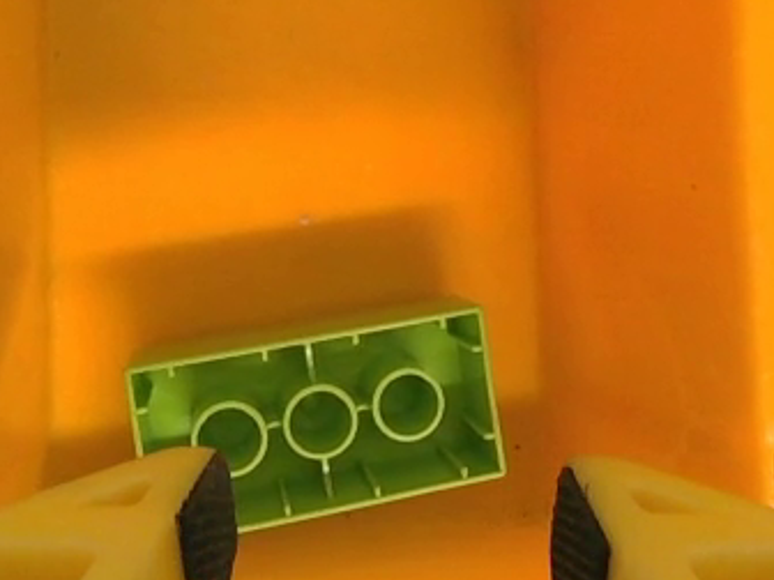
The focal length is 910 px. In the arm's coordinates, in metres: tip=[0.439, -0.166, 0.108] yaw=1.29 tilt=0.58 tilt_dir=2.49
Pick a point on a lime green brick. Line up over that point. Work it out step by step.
Lime green brick: pixel (321, 413)
Going straight down, the gripper lands at: (303, 390)
Error right in the picture ≈ 0.004 m
Error up in the picture ≈ -0.005 m
Picture right, in the arm's axes = (cos(yaw), sin(yaw)) = (cos(1.29), sin(1.29)) = (0.277, 0.961)
Picture up, in the arm's axes = (-sin(yaw), cos(yaw)) = (-0.961, 0.277)
Move = error right × picture right + error up × picture up = 0.004 × (0.277, 0.961) + (-0.005) × (-0.961, 0.277) = (0.006, 0.002) m
Target = tip + move = (0.439, -0.166) + (0.006, 0.002) = (0.445, -0.164) m
Length of the move = √(0.006² + 0.002²) = 0.006 m
Lined up to begin with (within 0.02 m)? 0.006 < 0.02, so yes
